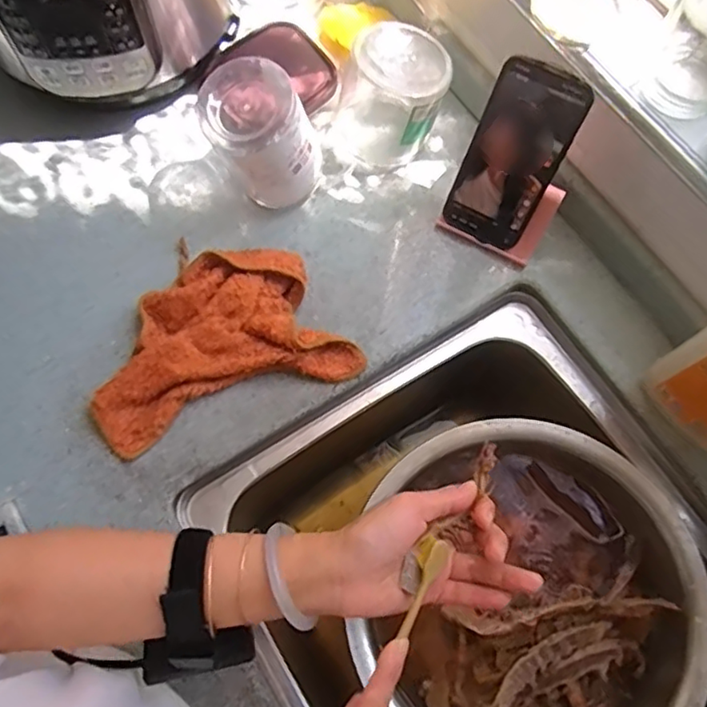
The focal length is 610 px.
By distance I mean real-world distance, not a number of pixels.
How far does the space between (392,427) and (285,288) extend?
9.60 inches

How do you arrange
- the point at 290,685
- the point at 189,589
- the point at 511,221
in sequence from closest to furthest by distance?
the point at 189,589
the point at 290,685
the point at 511,221

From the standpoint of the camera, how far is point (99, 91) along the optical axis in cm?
57.6

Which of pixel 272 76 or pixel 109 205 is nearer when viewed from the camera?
pixel 272 76

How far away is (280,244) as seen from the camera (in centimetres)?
60.3

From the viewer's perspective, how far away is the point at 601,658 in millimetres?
514

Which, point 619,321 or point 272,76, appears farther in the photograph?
point 619,321

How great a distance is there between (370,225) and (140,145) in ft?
0.83

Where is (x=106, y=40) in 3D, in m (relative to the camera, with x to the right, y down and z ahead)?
(-0.209, -0.265, 0.519)

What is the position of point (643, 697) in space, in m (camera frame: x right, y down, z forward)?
(0.243, 0.288, 0.514)

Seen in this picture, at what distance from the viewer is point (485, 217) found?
1.917 ft

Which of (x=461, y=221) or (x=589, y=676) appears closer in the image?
(x=589, y=676)

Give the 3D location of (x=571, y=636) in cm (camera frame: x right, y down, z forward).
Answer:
(18.5, 24.0, 52.1)

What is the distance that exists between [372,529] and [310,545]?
4.0 cm

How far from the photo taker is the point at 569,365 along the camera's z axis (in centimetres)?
59.2

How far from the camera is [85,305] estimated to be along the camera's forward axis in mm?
576

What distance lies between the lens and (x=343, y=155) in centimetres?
61.7

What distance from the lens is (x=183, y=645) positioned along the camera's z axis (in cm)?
37.6

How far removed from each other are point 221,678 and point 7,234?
0.45 m

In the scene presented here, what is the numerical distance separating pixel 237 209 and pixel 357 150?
136 millimetres

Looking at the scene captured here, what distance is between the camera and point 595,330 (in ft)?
1.90

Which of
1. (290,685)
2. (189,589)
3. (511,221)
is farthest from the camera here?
(511,221)

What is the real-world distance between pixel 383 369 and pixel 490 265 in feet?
0.49
